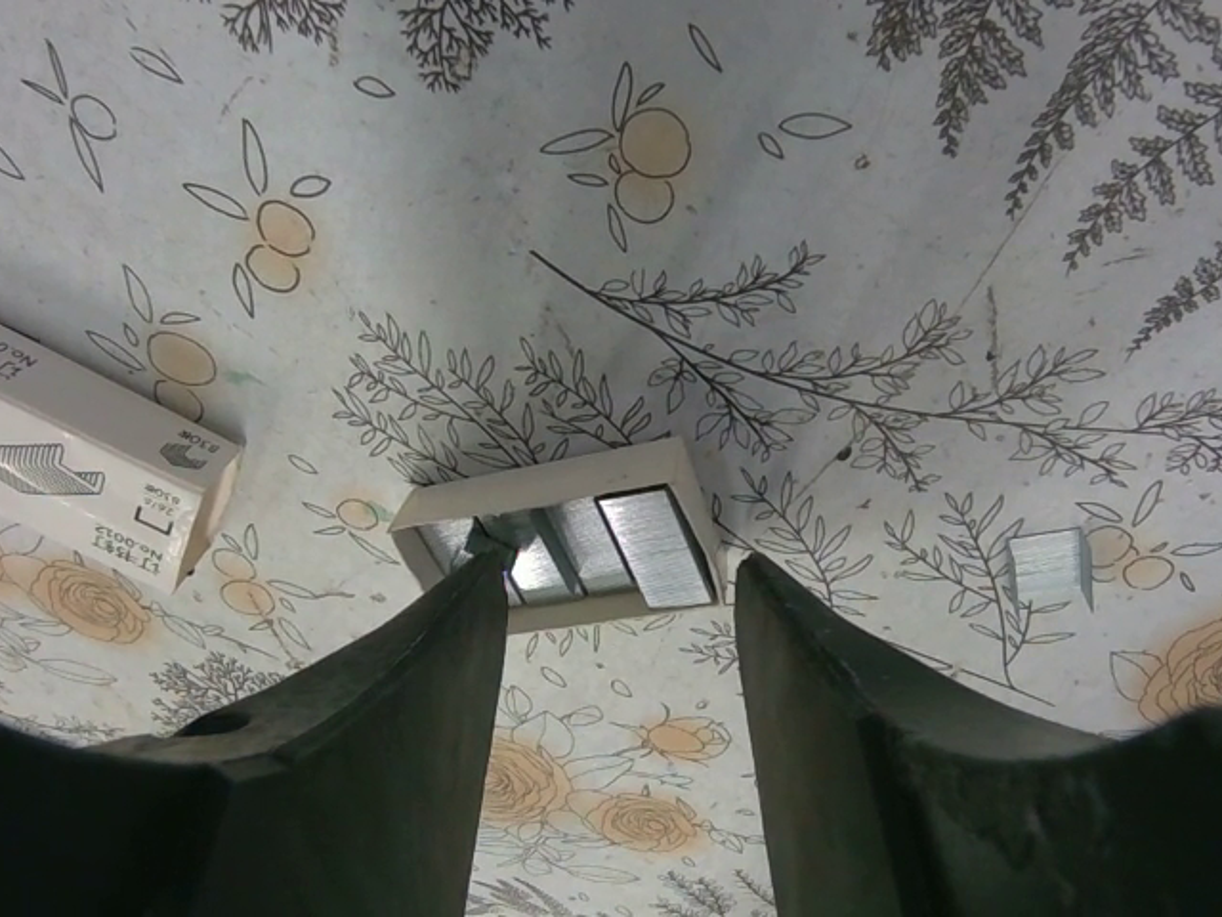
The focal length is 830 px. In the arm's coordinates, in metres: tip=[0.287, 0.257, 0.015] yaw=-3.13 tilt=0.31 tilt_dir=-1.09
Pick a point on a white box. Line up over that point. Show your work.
White box: at (50, 447)
Where the gripper would land: (618, 567)
Error right in the picture ~ -0.100 m
Error up in the picture ~ 0.021 m
Picture right, in the arm's axes = (cos(yaw), sin(yaw)) = (cos(-3.13), sin(-3.13)) = (-1.000, -0.012)
Picture up, in the arm's axes = (-sin(yaw), cos(yaw)) = (0.012, -1.000)
Move = error right * picture right + error up * picture up = -0.100 * (-1.000, -0.012) + 0.021 * (0.012, -1.000) = (0.100, -0.020) m
Goal = tip + move = (0.287, 0.257) + (0.100, -0.020) = (0.387, 0.237) m
Length of the move = sqrt(0.100**2 + (-0.020)**2) = 0.102 m
Lined up to begin with (within 0.02 m)? 0.102 >= 0.02, so no
